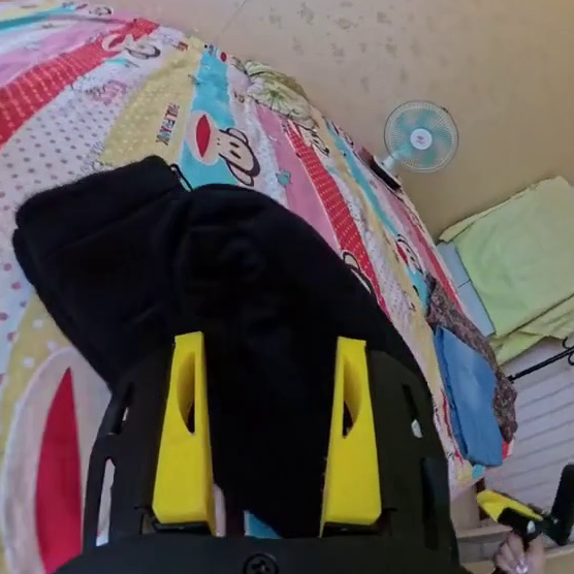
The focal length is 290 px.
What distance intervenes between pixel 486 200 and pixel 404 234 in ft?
5.445

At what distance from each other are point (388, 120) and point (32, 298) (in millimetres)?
1692

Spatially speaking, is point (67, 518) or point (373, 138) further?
point (373, 138)

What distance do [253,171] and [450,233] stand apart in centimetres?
224.3

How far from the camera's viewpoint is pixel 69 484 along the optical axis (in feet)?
0.407

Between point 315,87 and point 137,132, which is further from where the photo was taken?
point 315,87

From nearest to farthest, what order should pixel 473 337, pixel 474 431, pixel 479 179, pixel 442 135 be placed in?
pixel 474 431 < pixel 473 337 < pixel 442 135 < pixel 479 179

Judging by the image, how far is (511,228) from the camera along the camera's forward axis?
1943 mm

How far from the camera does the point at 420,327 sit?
690mm

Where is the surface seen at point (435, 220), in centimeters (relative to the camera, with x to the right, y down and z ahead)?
(123.4, -59.7, 228.3)

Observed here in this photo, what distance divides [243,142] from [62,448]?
2.206 ft

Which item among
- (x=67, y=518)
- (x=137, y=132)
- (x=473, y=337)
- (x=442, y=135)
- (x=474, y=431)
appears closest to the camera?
(x=67, y=518)

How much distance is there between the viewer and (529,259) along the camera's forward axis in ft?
5.862

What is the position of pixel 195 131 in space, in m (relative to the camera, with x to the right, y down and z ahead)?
(-0.176, -0.317, 0.534)

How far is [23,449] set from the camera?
0.117 meters

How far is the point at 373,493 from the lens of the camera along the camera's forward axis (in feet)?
0.191

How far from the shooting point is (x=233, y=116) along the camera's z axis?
724 mm

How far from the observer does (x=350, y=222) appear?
74.4 cm

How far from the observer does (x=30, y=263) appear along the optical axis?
0.184 metres

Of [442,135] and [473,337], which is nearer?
[473,337]

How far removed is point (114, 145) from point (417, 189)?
212.6cm

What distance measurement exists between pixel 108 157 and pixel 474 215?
2635 millimetres

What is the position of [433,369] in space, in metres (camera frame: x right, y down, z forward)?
(0.348, 0.181, 0.620)
